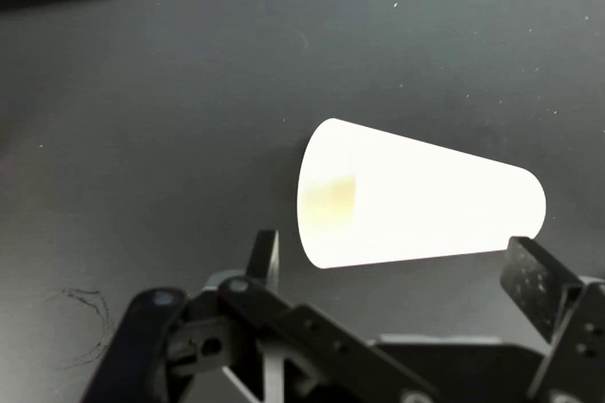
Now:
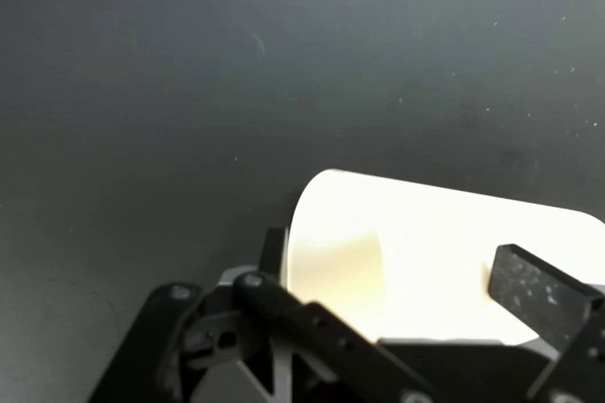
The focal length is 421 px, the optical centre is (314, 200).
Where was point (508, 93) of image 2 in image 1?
[484, 84]
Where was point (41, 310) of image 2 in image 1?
[151, 210]
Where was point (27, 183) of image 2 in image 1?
[150, 125]
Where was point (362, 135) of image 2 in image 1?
[372, 109]
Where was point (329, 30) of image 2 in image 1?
[352, 33]
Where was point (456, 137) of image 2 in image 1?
[442, 114]
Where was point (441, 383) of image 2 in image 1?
on the gripper
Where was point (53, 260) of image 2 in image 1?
[161, 178]
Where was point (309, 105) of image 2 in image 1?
[335, 84]
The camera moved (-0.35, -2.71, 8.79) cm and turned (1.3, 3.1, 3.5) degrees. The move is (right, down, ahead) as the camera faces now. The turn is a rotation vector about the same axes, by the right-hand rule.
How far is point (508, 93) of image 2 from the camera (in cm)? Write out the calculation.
In image 1: (484, 84)
Lens distortion: small
Corrected for the turn = (484, 84) rotated by (-1.3, -3.1, -3.5) degrees = (450, 87)
Disparity in x = 450 - 508 = -58 px
Pixels from centre = 450 - 314 = 136 px
Depth = (focal length * move right - pixels from centre * move ahead) / disparity = (421 * (-0.35) - 136 * 8.79) / (-58) = (-147.35 - 1195.44) / (-58) = -1342.79 / (-58) = 23.2 cm
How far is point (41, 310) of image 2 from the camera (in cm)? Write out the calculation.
In image 1: (151, 210)
Lens distortion: small
Corrected for the turn = (151, 210) rotated by (-1.3, -3.1, -3.5) degrees = (125, 231)
Disparity in x = 125 - 41 = 84 px
Pixels from centre = 125 - 314 = -189 px
Depth = (focal length * move right - pixels from centre * move ahead) / disparity = (421 * (-0.35) - (-189) * 8.79) / 84 = (-147.35 - (-1661.31)) / 84 = 1513.96 / 84 = 18.0 cm
